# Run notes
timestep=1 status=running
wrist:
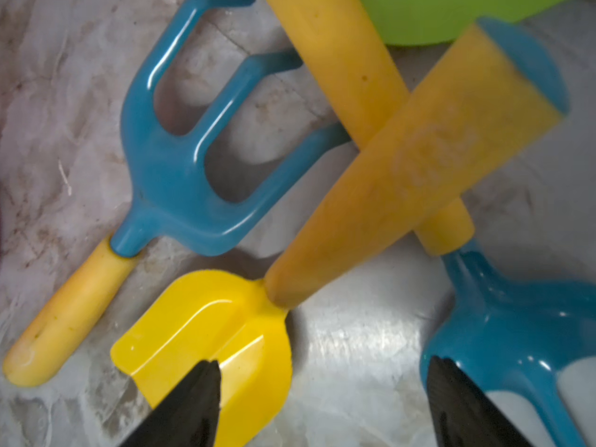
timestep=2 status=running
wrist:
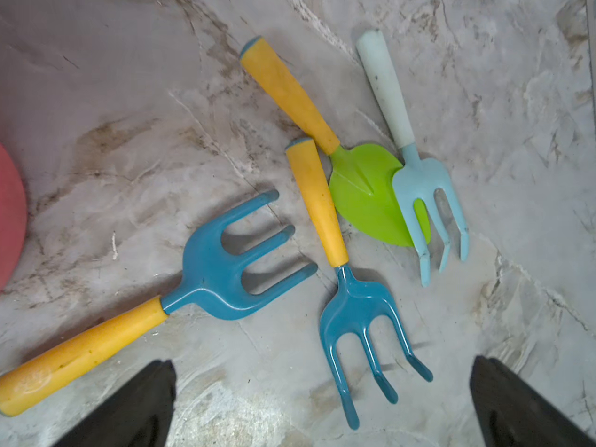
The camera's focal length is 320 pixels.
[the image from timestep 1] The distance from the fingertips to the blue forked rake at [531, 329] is 7.0 cm.
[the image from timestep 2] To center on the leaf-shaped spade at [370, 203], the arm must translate right.
